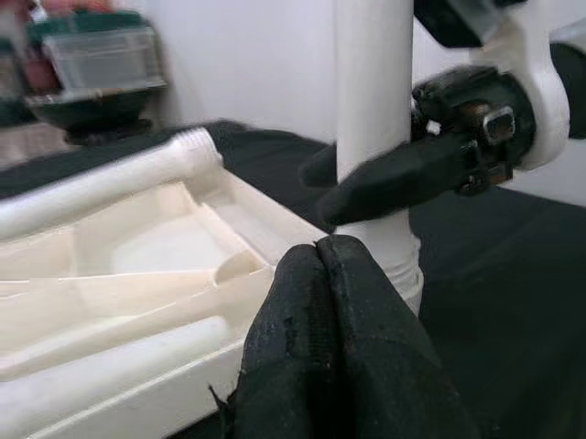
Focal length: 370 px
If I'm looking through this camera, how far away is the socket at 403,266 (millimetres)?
~214 millimetres.
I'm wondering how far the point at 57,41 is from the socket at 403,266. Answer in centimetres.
~104 centimetres.
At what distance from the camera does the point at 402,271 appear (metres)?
~0.21 metres.
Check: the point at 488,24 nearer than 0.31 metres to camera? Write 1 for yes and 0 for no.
1
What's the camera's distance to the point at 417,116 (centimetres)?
~20 centimetres.
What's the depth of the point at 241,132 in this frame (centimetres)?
~77 centimetres.
